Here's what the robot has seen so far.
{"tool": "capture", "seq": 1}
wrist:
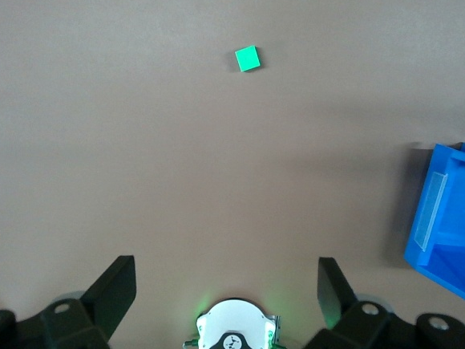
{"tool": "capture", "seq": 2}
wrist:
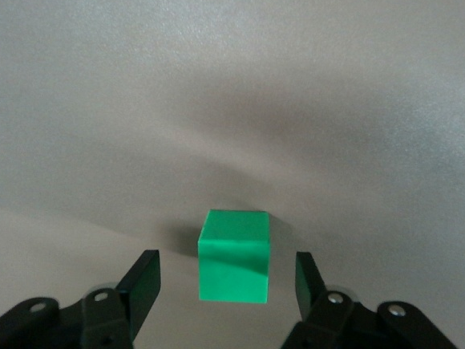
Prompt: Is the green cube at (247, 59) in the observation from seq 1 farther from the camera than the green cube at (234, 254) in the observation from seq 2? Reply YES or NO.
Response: YES

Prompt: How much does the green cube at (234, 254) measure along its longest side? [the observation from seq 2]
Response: 4.5 cm

